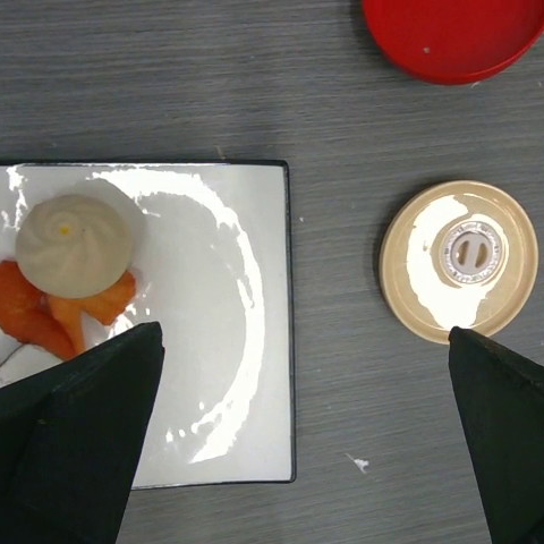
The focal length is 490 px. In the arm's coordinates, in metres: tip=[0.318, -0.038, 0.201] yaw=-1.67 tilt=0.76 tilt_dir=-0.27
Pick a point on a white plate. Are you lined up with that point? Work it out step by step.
White plate: pixel (204, 210)
Going straight down, the gripper lands at: (265, 271)
Offset right in the image ~ -0.037 m
Offset up in the image ~ 0.039 m
Image right, in the arm's axes = (cos(yaw), sin(yaw)) = (cos(-1.67), sin(-1.67)) = (-0.099, -0.995)
Image up, in the arm's axes = (-sin(yaw), cos(yaw)) = (0.995, -0.099)
Move = offset right * image right + offset up * image up = -0.037 * (-0.099, -0.995) + 0.039 * (0.995, -0.099) = (0.042, 0.033) m
Goal = tip + move = (0.318, -0.038) + (0.042, 0.033) = (0.360, -0.005) m
Distance to move = sqrt(0.042**2 + 0.033**2) = 0.053 m
Lined up (within 0.02 m)? 0.053 >= 0.02, so no
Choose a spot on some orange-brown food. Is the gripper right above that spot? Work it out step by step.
Orange-brown food: pixel (10, 297)
Going straight down, the gripper lands at: (265, 271)
Offset right in the image ~ -0.150 m
Offset up in the image ~ -0.012 m
Image right, in the arm's axes = (cos(yaw), sin(yaw)) = (cos(-1.67), sin(-1.67)) = (-0.099, -0.995)
Image up, in the arm's axes = (-sin(yaw), cos(yaw)) = (0.995, -0.099)
Move = offset right * image right + offset up * image up = -0.150 * (-0.099, -0.995) + (-0.012) * (0.995, -0.099) = (0.003, 0.150) m
Goal = tip + move = (0.318, -0.038) + (0.003, 0.150) = (0.321, 0.112) m
Distance to move = sqrt(0.003**2 + 0.150**2) = 0.150 m
Lined up (within 0.02 m)? 0.150 >= 0.02, so no
